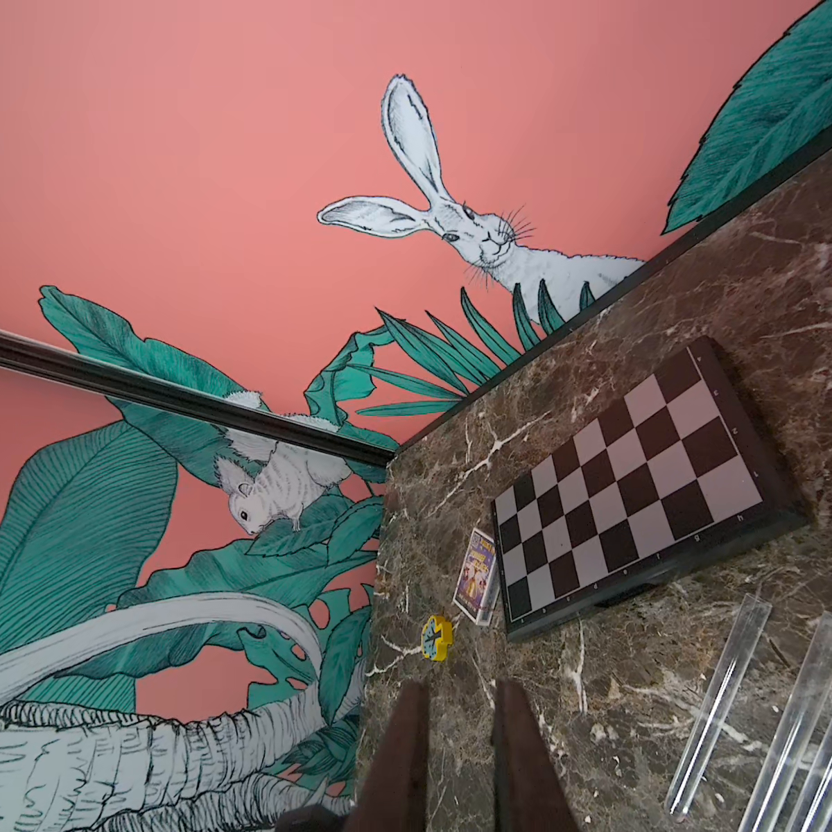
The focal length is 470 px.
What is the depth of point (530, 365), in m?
0.590
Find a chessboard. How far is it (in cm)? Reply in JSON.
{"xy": [667, 489], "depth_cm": 35.2}
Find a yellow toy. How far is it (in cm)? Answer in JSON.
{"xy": [435, 639], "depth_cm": 58.9}
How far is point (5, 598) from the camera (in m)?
0.595
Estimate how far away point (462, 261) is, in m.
0.517
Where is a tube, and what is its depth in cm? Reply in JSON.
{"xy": [754, 611], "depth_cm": 30.3}
